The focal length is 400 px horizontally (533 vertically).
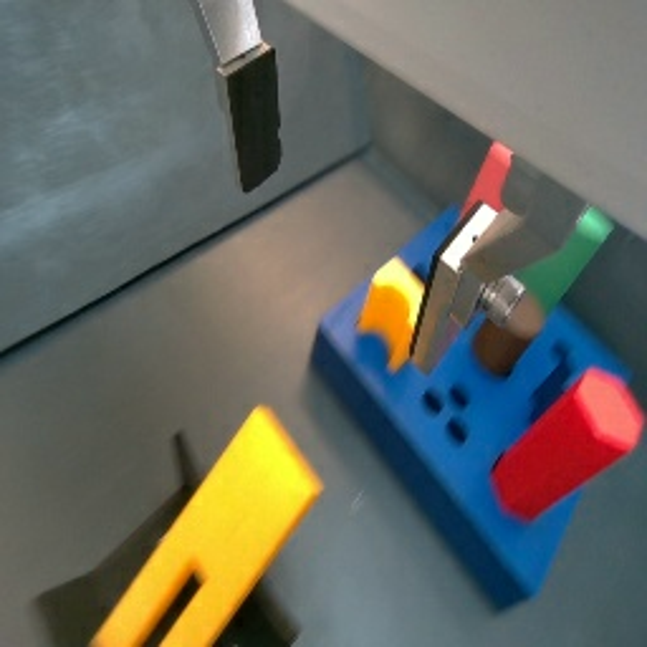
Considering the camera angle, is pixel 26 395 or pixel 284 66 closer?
pixel 26 395

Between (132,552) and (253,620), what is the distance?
0.313 feet

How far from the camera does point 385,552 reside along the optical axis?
323 millimetres

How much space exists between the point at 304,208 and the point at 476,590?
1.179ft

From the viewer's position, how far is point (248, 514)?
0.746 feet

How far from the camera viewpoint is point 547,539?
301 millimetres

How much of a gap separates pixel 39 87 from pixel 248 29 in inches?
12.32

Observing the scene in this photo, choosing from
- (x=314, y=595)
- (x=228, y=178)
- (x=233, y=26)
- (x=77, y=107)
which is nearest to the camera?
(x=233, y=26)

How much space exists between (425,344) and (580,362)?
358 millimetres

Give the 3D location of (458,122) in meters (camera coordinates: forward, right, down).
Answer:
(0.503, 0.183, -0.194)

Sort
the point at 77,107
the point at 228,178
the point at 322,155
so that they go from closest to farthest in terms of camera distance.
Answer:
the point at 77,107 < the point at 228,178 < the point at 322,155

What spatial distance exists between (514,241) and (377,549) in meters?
0.276

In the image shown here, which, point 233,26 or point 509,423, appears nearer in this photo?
point 233,26

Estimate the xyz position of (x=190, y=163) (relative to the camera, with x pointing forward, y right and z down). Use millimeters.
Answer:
(425, -136, -130)

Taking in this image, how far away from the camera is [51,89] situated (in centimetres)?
35.1

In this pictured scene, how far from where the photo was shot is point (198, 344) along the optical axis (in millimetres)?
380

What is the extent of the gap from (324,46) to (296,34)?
0.153ft

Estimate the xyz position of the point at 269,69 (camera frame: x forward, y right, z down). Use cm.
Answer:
(14.4, -1.7, -7.0)

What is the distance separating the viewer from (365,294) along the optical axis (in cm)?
38.5

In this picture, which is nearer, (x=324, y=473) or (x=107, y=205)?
(x=324, y=473)

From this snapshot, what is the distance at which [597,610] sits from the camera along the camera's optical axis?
33.4 cm

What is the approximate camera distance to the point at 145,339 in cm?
37.1

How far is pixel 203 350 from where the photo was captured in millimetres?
379
